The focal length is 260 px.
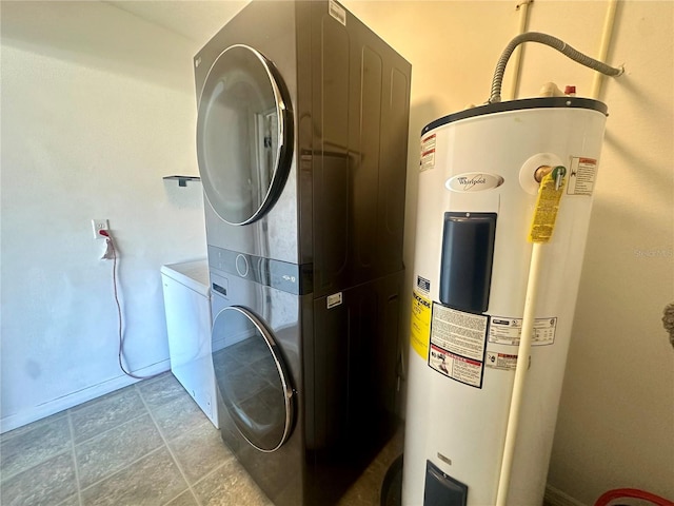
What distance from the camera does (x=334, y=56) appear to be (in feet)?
2.62

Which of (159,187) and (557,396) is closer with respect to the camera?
(557,396)

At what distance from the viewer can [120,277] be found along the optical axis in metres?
1.77

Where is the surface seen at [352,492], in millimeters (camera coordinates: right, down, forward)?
(67, 1047, 1150)

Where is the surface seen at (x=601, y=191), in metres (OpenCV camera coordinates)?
(0.89, -0.21, 0.88)

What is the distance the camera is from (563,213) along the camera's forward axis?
1.91 ft

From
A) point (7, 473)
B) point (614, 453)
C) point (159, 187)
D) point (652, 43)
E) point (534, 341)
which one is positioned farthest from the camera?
point (159, 187)

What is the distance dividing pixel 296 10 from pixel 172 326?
1803 millimetres

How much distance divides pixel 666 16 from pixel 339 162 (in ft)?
3.28

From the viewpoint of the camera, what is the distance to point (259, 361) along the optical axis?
3.14 ft

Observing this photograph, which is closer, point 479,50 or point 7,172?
point 479,50

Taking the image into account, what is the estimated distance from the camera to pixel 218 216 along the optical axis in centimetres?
106

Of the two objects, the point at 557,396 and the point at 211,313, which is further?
the point at 211,313

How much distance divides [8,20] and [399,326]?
252 cm

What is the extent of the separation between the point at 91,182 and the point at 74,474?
1.55 meters

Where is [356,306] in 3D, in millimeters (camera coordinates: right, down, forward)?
(75, 205, 1017)

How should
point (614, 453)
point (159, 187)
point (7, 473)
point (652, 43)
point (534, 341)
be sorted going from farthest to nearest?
point (159, 187) → point (7, 473) → point (614, 453) → point (652, 43) → point (534, 341)

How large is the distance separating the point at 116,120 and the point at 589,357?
2710 millimetres

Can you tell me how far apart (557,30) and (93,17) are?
2344mm

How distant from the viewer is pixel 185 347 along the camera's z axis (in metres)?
1.60

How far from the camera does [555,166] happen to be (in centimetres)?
55

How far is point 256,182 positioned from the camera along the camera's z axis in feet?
2.76

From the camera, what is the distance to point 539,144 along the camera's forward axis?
558 mm
